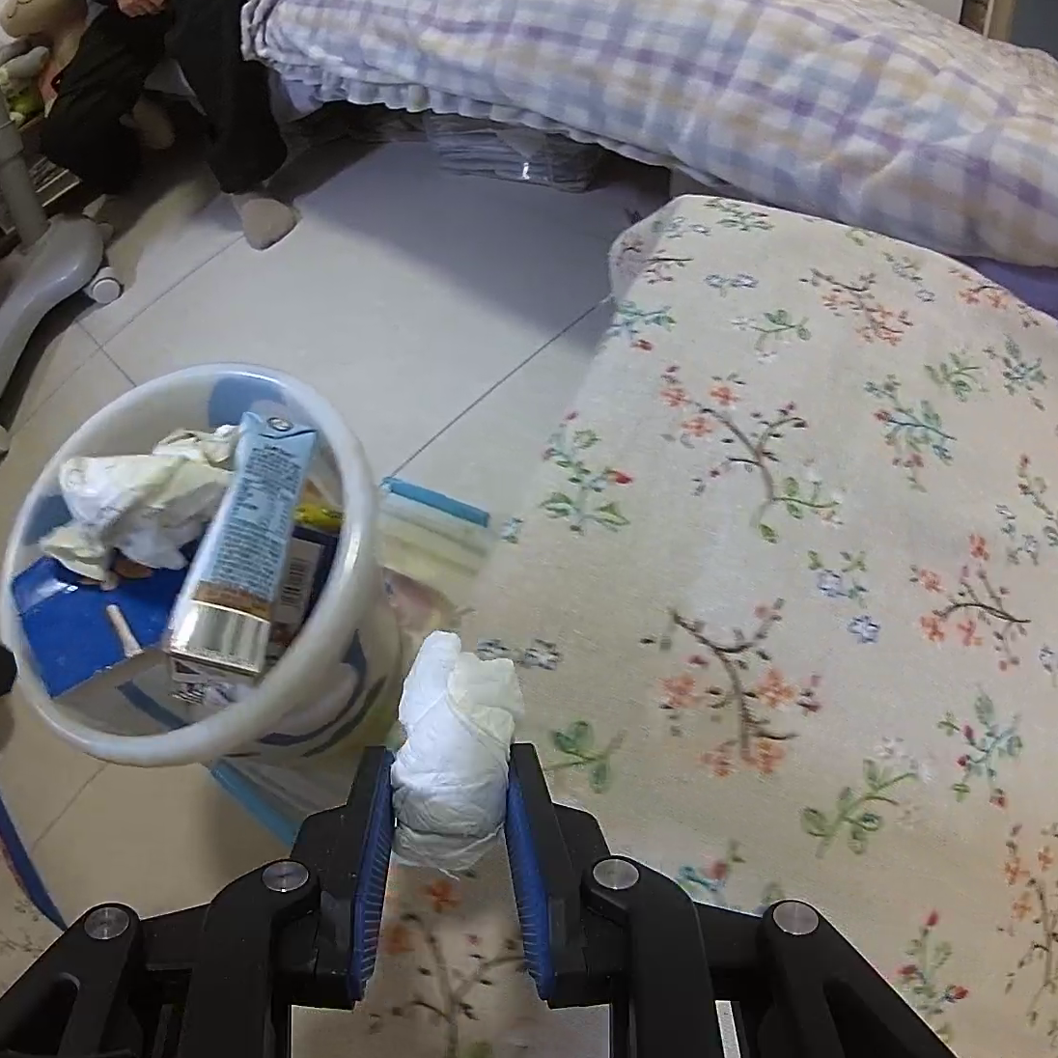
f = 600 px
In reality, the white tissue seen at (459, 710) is 2.0 cm wide.
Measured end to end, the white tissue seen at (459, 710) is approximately 4.4 cm.
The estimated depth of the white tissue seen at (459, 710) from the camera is 11.4 cm.
